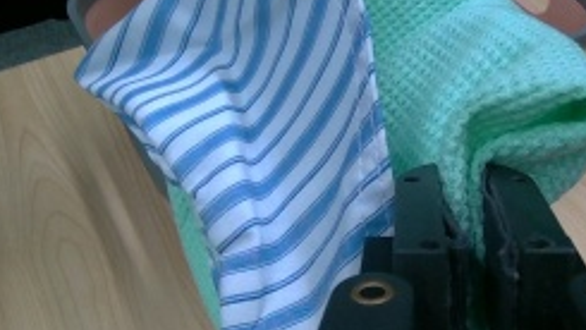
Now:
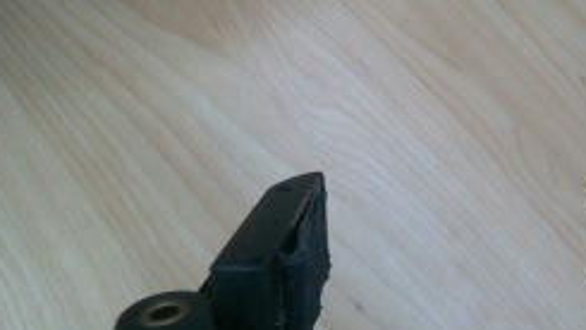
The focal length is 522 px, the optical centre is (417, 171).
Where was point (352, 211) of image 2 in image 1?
out of view
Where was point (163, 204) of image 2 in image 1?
out of view
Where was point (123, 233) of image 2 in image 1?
out of view
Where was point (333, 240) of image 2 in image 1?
out of view
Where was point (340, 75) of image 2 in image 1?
out of view
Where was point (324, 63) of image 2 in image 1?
out of view
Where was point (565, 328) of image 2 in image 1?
out of view
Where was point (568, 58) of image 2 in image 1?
out of view
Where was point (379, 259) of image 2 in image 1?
out of view
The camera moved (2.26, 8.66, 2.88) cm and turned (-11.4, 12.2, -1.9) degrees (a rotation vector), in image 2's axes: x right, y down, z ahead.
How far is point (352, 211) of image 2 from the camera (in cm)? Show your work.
Match in image 1: out of view, so can't triangulate
Depth by eye ≈ 22.8 cm
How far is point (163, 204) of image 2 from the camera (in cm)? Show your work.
Match in image 1: out of view, so can't triangulate
Depth by eye ≈ 20.7 cm
